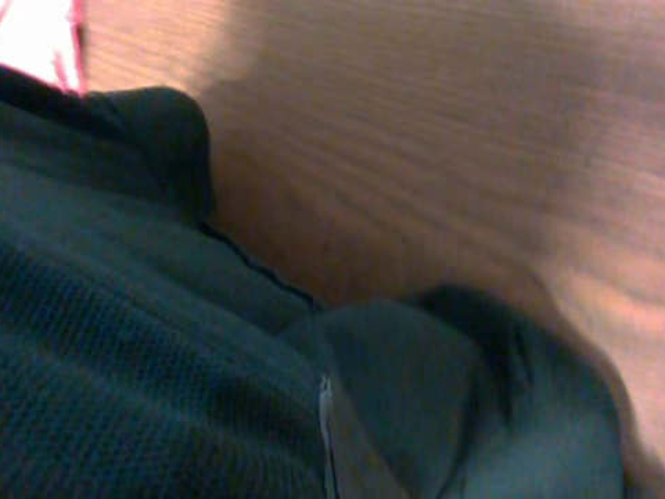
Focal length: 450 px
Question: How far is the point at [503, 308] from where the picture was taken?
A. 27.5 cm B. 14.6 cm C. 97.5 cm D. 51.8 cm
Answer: A

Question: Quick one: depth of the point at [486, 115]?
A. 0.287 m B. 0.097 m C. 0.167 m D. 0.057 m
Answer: A

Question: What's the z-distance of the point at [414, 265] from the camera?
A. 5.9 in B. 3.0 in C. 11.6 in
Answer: C

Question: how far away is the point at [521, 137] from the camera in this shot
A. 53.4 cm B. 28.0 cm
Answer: B

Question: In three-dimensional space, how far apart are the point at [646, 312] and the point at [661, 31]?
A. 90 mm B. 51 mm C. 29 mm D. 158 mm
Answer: D

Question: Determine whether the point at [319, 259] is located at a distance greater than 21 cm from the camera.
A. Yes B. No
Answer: A

